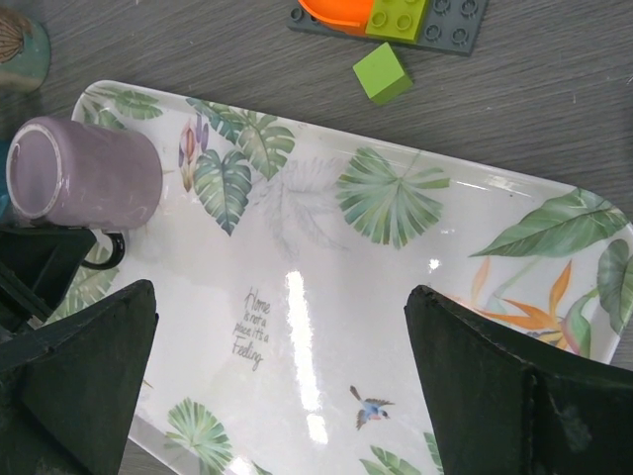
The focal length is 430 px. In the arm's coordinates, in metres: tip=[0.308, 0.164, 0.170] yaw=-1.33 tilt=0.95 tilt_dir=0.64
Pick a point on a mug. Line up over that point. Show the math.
Mug: at (87, 183)
Spot straight below the gripper: (392, 265)
Error right in the picture ≈ -0.209 m
Error up in the picture ≈ 0.058 m
Picture right, in the arm's axes = (cos(yaw), sin(yaw)) = (cos(-1.33), sin(-1.33)) = (0.238, -0.971)
Picture up, in the arm's axes = (-sin(yaw), cos(yaw)) = (0.971, 0.238)
Move = error right × picture right + error up × picture up = -0.209 × (0.238, -0.971) + 0.058 × (0.971, 0.238) = (0.007, 0.217) m
Target = tip + move = (0.308, 0.164) + (0.007, 0.217) = (0.315, 0.381) m
Length of the move = √(0.007² + 0.217²) = 0.217 m
Lined up already (within 0.02 m)? 0.217 ≥ 0.02, so no
